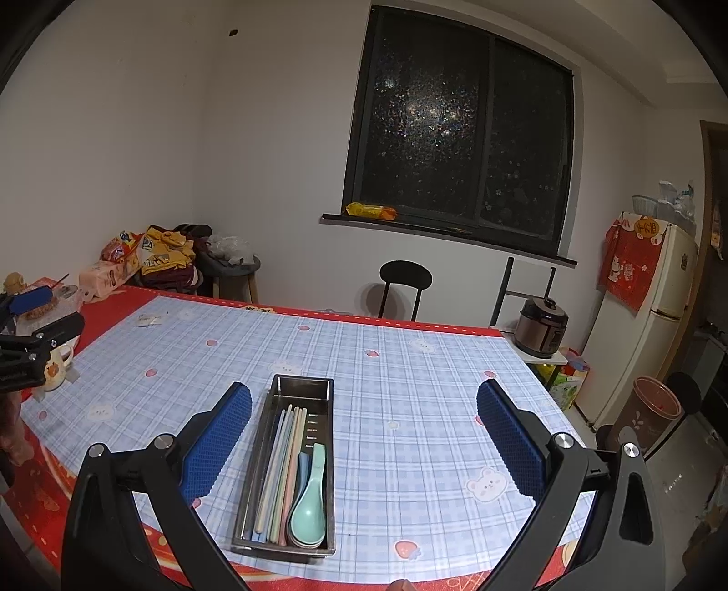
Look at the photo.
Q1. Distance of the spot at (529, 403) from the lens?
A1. The camera is 46.8cm from the spot at (529, 403).

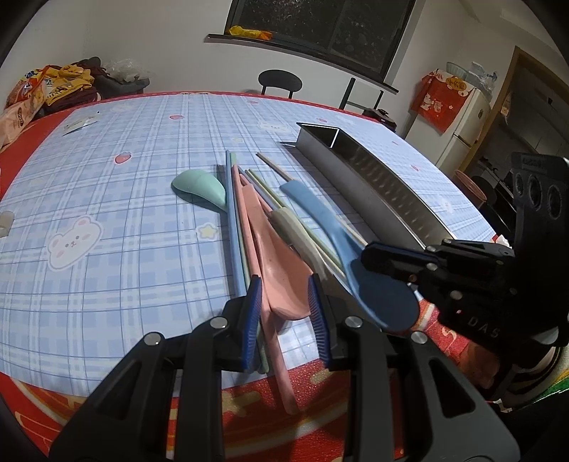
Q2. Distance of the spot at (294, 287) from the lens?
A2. The camera is 15.0cm from the spot at (294, 287).

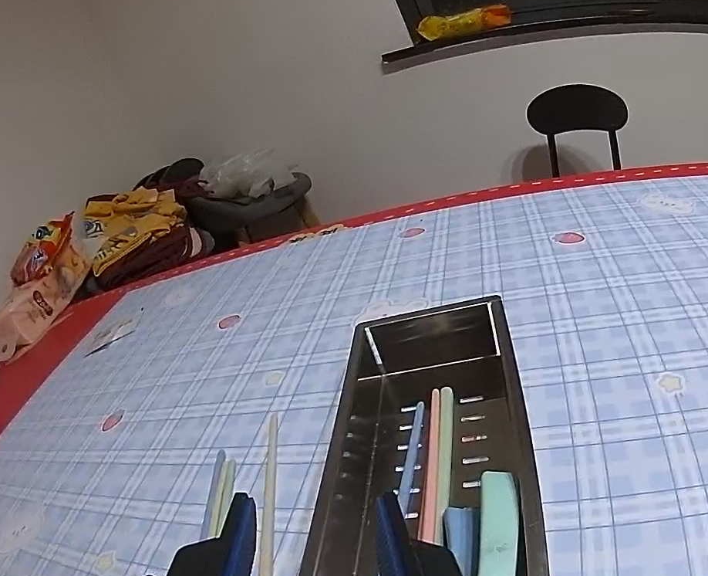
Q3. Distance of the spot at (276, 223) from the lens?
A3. The camera is 132.4cm from the spot at (276, 223).

